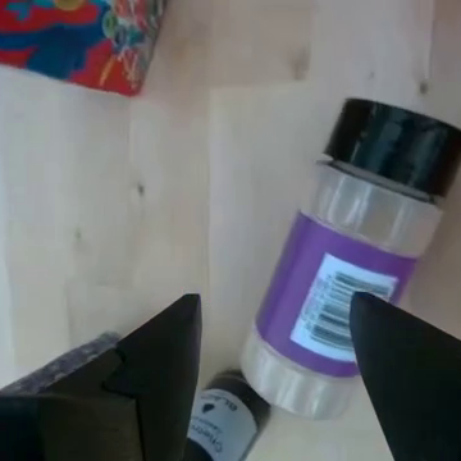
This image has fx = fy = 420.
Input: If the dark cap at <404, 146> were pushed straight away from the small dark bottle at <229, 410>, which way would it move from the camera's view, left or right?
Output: right
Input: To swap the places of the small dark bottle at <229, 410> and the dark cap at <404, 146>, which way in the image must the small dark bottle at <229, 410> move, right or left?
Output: right
